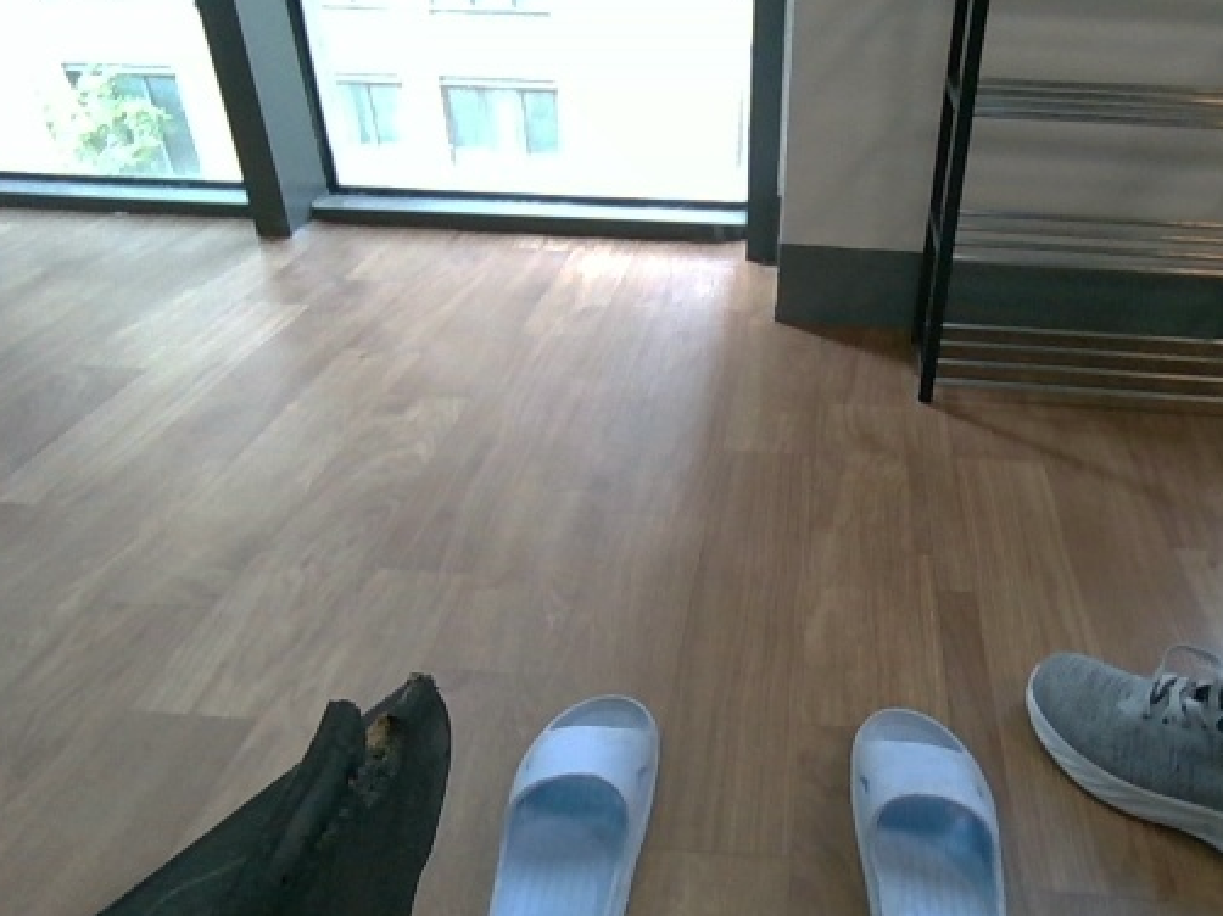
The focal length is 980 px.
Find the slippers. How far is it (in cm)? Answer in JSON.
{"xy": [571, 844], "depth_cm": 64.6}
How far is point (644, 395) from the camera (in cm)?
123.3
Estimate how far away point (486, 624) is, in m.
0.85
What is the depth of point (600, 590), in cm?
89.0
